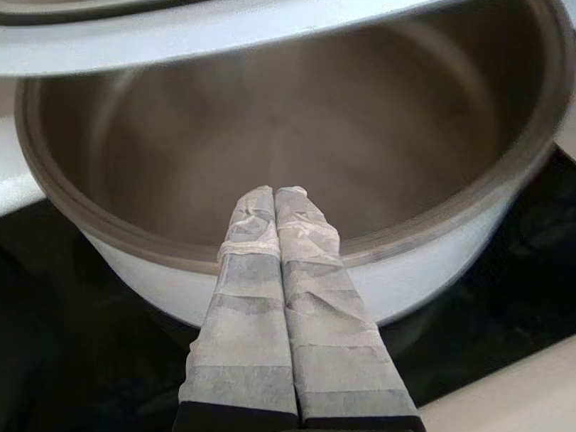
Can you tell how far pixel <487, 81> is from the camera?
A) 333 mm
B) 205 mm

A

From this vantage point, how far off is pixel <364, 217>?
A) 337 mm
B) 1077 mm
C) 603 mm
D) 189 mm

A

Find the distance between pixel <487, 81> and pixel <71, 256>.
A) 176 mm
B) 321 mm

B

What distance separates pixel <71, 256> from the camera?
A) 329 mm
B) 1057 mm
C) 590 mm
D) 184 mm

A

At what distance from the camera does pixel <433, 321> appear?
A) 174 mm
B) 307 mm

B

Between pixel <258, 375> and pixel <35, 158>, what's closest to the camera?
A) pixel <35, 158>
B) pixel <258, 375>

B

Estimate depth: pixel <522, 226>.
A) 343 mm
B) 176 mm
C) 1311 mm
D) 671 mm

A

